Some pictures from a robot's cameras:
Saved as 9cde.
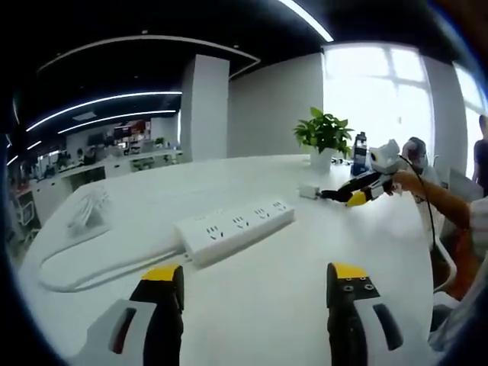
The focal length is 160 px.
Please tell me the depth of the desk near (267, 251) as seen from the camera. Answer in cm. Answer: About 21.7 centimetres.
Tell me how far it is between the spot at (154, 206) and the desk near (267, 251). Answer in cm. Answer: About 29.0 centimetres.
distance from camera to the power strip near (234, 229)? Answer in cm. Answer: About 22.4 centimetres.
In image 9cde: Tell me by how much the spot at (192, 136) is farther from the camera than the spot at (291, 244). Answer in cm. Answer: About 241.9 centimetres.
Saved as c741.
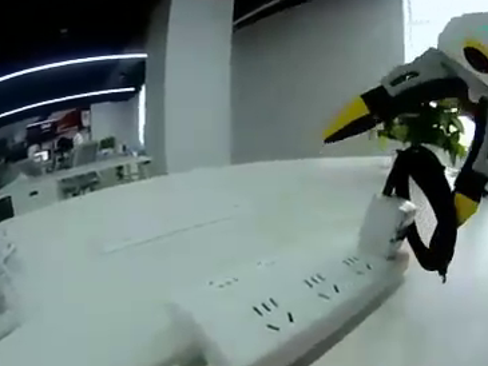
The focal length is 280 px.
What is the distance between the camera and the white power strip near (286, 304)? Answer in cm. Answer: About 15.7 centimetres.
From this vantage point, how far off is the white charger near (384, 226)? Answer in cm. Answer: About 21.0 centimetres.
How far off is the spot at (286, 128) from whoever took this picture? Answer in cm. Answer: About 306.0 centimetres.
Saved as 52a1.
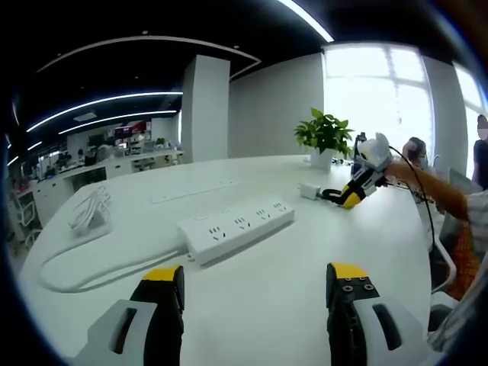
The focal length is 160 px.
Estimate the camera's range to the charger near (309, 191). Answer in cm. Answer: About 42.2 centimetres.
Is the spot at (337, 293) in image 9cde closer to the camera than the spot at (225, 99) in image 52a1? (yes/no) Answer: Yes.
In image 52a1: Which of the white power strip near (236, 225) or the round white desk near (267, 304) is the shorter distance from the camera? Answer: The round white desk.
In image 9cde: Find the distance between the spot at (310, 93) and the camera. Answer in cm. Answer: About 205.2 centimetres.
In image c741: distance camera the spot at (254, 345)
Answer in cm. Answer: About 12.7 centimetres.
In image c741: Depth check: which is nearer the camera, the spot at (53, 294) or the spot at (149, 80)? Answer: The spot at (53, 294).
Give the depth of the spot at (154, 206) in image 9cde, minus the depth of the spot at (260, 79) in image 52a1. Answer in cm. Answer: -229.4 centimetres.
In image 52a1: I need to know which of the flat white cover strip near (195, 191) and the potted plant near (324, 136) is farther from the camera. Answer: The potted plant.
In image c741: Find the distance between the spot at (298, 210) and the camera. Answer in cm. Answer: About 45.5 centimetres.
